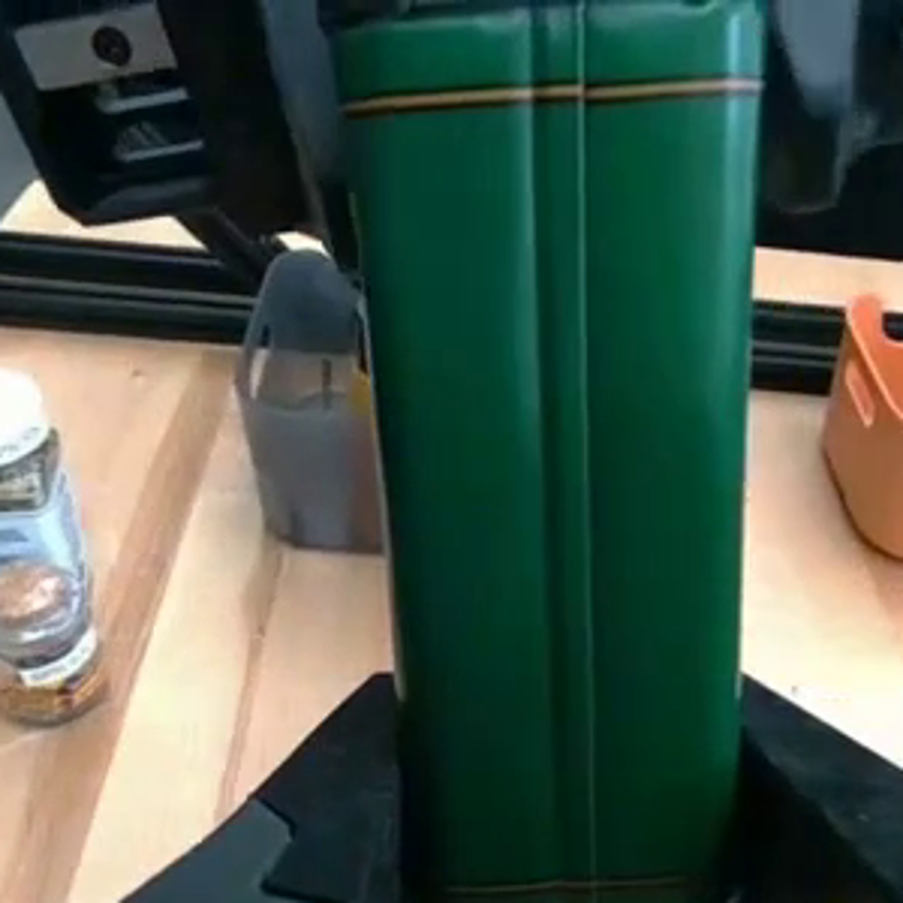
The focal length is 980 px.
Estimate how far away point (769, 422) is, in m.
0.558
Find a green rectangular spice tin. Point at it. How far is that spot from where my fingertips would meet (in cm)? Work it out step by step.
Where the fingertips would meet: pixel (568, 712), depth ~ 10.9 cm
Green rectangular spice tin: pixel (564, 453), depth ~ 7.8 cm
Forward = object depth - fingertip depth = 7.8 - 10.9 = -3.1 cm
Right of the fingertips ~ -0.3 cm
Down from the fingertips ~ -2.6 cm
Straight-line distance = sqrt(forward**2 + right**2 + down**2) = sqrt((-3.1)**2 + (-0.3)**2 + (-2.6)**2) = 4.1 cm
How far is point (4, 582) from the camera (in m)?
0.342
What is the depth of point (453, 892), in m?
0.087
